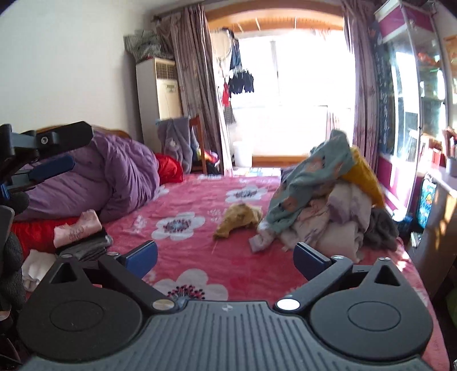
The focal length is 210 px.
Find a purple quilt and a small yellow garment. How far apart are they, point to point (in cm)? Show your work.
Purple quilt: at (114, 179), depth ≈ 96.6 cm
Small yellow garment: at (237, 221), depth ≈ 79.9 cm
Gap across the image ≈ 62.5 cm
Depth gap = 96.6 - 79.9 = 16.7 cm
Straight-line distance = √(gap across the image² + depth gap²) = √(62.5² + 16.7²) = 64.7 cm
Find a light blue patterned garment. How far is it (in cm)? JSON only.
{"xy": [308, 182], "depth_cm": 65.0}
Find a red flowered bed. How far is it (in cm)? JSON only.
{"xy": [200, 251], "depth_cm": 69.9}
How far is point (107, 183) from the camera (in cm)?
97.4
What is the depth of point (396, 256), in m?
0.53
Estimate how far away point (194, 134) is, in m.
1.77
